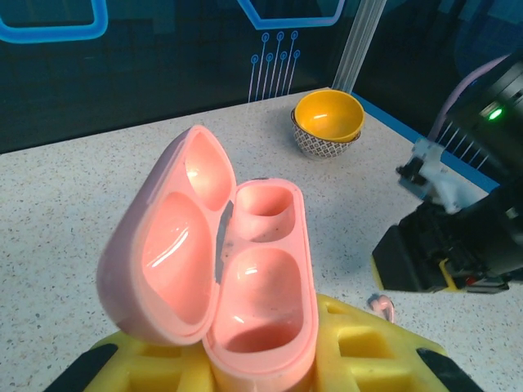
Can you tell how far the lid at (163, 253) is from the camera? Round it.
About 6 centimetres from the camera.
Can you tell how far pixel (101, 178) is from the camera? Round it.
About 44 centimetres from the camera.
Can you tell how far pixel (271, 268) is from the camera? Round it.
About 7 centimetres from the camera.
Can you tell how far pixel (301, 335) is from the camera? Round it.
About 6 centimetres from the camera.
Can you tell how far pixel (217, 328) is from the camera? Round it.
About 6 centimetres from the camera.
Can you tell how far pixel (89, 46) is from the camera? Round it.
About 43 centimetres from the camera.
